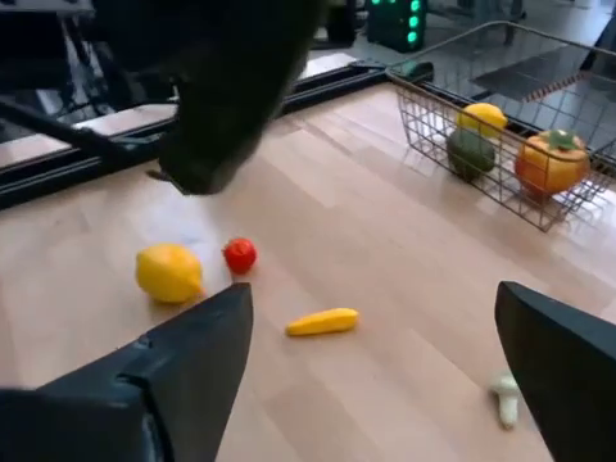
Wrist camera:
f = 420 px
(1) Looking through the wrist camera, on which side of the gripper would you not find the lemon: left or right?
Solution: Right.
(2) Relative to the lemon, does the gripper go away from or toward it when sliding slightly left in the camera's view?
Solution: Toward.
